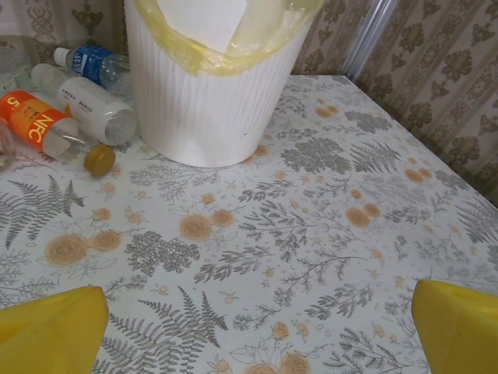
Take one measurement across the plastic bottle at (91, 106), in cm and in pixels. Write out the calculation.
Physical size ≈ 18.9 cm
Edge pixels: (35, 66), (132, 136)
Apparent size = √((132 - 35)² + (136 - 66)²) = 120 px
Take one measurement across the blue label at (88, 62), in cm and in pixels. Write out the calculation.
Physical size ≈ 4.8 cm
Edge pixels: (73, 58), (100, 66)
Apparent size = √((100 - 73)² + (66 - 58)²) = 28 px
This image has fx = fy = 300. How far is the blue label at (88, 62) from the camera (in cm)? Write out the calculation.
Distance from the camera = focal length · physical size / apparent size = 300 · 4.8 / 28 = 51.4 cm
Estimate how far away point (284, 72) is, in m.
0.404
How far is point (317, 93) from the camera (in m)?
0.763
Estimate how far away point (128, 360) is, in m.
0.278
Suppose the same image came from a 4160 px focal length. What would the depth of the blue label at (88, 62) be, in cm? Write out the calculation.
Distance from the camera = focal length · physical size / apparent size = 4160 · 4.8 / 28 = 713.1 cm
